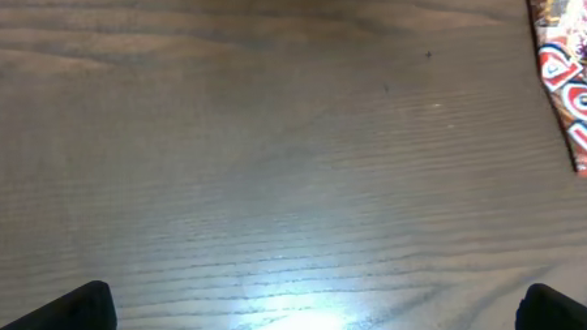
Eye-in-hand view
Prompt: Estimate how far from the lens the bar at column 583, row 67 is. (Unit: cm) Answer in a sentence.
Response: The depth is 28.7 cm.

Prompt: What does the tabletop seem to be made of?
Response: It seems to be made of dark-stained wood with a visible grain.

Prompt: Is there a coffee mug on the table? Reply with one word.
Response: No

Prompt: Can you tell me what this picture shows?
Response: A dark wood-grain surface with light reflecting off it, a colourful patterned item at the upper right edge, and two black gripper tips in the bottom corners.

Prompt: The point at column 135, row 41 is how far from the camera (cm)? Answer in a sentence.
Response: Its depth is about 27.5 cm.

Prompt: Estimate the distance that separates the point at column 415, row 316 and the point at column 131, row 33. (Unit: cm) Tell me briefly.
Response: Around 27.1 cm, point to point.

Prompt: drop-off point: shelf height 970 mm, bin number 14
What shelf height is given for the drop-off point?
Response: The shelf height given is 970 mm.

